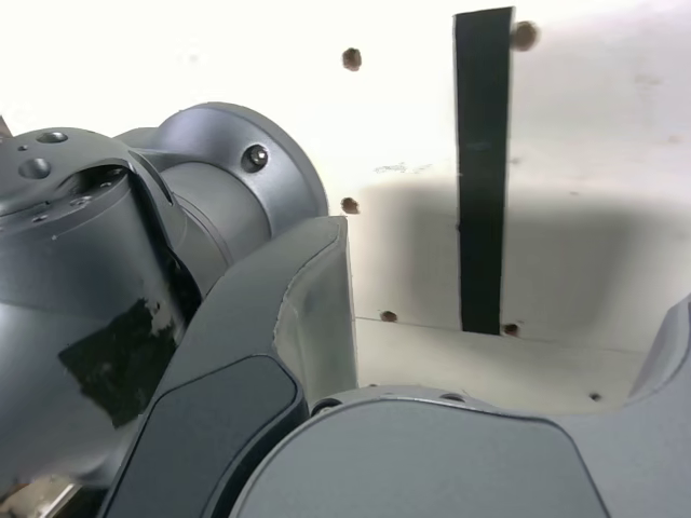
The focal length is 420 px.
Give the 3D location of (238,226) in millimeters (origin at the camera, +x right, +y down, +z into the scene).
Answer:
(-45, -15, 184)

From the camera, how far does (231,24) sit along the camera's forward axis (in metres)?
0.18

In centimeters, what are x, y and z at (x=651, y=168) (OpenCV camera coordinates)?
(11.4, -3.4, 15.4)

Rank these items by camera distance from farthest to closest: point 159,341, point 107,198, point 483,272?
point 483,272 → point 159,341 → point 107,198

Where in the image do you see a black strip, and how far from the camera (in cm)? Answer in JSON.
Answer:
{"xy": [481, 174], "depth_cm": 17.8}

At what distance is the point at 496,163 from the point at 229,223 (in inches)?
4.50

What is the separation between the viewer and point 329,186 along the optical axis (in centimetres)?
20.7

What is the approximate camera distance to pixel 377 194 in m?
0.20

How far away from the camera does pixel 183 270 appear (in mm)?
152

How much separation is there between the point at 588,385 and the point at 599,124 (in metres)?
0.14

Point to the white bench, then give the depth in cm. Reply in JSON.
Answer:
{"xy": [405, 120], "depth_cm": 17.6}

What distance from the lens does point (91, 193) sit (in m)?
0.12

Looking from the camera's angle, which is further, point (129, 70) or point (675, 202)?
point (129, 70)

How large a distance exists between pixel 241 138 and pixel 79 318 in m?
0.10

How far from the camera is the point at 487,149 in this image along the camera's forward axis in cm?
17.1

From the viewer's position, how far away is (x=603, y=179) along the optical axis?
6.38 inches

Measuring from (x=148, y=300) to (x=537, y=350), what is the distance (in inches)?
7.31

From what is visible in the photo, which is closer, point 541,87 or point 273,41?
point 541,87

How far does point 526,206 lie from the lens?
178 millimetres
